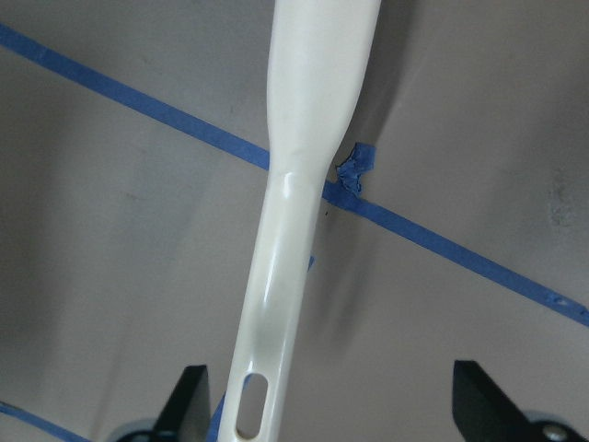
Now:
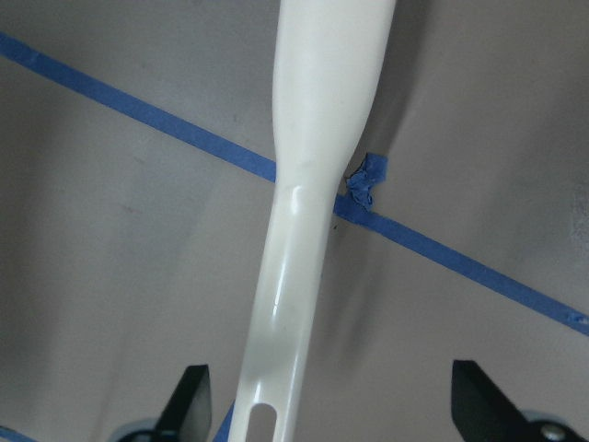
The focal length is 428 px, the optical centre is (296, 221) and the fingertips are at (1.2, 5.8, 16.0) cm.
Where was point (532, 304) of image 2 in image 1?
[513, 286]
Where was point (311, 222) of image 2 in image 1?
[301, 207]
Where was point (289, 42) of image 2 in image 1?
[279, 40]
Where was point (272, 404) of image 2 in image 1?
[265, 375]
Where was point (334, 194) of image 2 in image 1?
[323, 181]
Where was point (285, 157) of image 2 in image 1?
[278, 146]
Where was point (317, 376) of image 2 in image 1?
[309, 352]
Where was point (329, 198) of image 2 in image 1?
[318, 184]
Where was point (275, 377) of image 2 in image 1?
[265, 353]
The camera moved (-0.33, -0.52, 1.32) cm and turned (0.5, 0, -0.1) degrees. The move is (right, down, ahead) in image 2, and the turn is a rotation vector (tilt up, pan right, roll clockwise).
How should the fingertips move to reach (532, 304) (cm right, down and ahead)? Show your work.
Same point in image 1: (513, 286)
Lens distortion: small
Corrected for the turn = (513, 286) rotated by (-0.5, 0, 0.1) degrees = (513, 290)
Shift in x = 513 − 532 = -19 px
Pixels from centre = 513 − 296 = 217 px
Depth = (focal length × move right − pixels from centre × move ahead) / shift = (428 × (-0.33) − 217 × 1.32) / (-19) = (-141.24 − 286.44) / (-19) = -427.68 / (-19) = 22.5 cm
Right of the camera = (x − centre x) × depth / focal length = (532 − 296) × 22.5 / 428 = 12.4 cm
Down from the camera = (y − centre y) × depth / focal length = (304 − 221) × 22.5 / 428 = 4.4 cm
From the fingertips = (right, down, depth) − fingertips = (12.4, 4.4, 22.5) − (1.2, 5.8, 16.0) = (11.2, -1.4, 6.5) cm
Between the fingers? no
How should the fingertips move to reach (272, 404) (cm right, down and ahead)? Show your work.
Same point in image 1: (265, 375)
Lens distortion: small
Corrected for the turn = (265, 375) rotated by (-0.5, 0, 0.1) degrees = (265, 379)
Shift in y = 379 − 404 = -25 px
Pixels from centre = 379 − 221 = 158 px
Depth = (focal length × move down − pixels from centre × move ahead) / shift = (428 × (-0.52) − 158 × 1.32) / (-25) = (-222.56 − 208.56) / (-25) = -431.12 / (-25) = 17.2 cm
Right of the camera = (x − centre x) × depth / focal length = (272 − 296) × 17.2 / 428 = -1.0 cm
Down from the camera = (y − centre y) × depth / focal length = (404 − 221) × 17.2 / 428 = 7.4 cm
From the fingertips = (right, down, depth) − fingertips = (-1.0, 7.4, 17.2) − (1.2, 5.8, 16.0) = (-2.2, 1.6, 1.2) cm
Between the fingers? maybe
